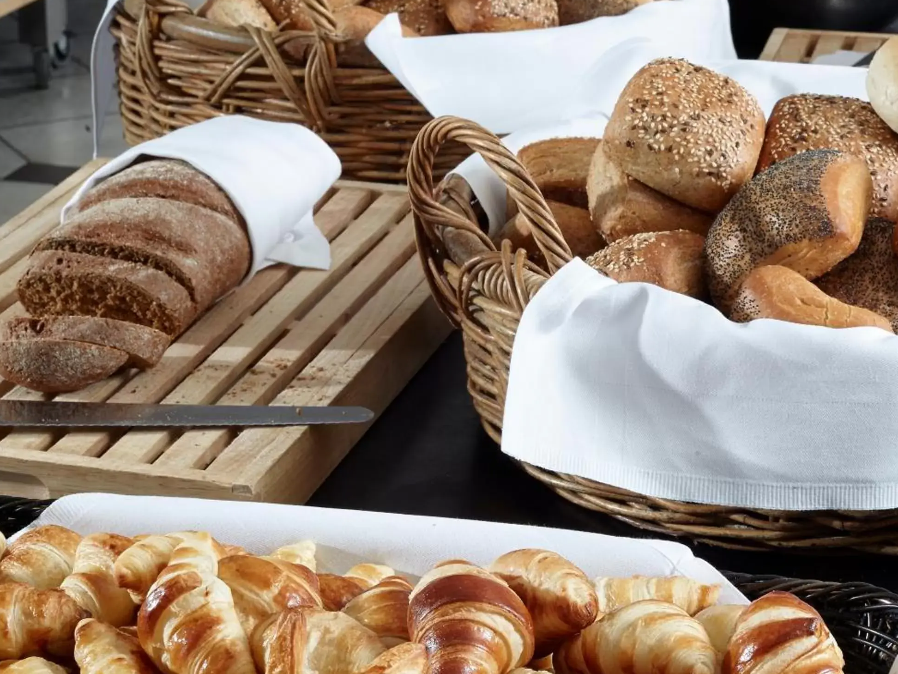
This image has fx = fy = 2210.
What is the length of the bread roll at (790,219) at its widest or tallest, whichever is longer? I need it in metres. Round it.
0.12 m.

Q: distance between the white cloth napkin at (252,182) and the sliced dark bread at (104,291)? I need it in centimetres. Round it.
16 cm.

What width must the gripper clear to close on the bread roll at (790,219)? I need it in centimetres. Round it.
7 cm.

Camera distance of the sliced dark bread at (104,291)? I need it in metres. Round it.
1.49 m.

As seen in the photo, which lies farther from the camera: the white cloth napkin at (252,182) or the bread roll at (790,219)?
The white cloth napkin.

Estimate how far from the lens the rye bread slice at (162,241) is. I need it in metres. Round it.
1.52 m.

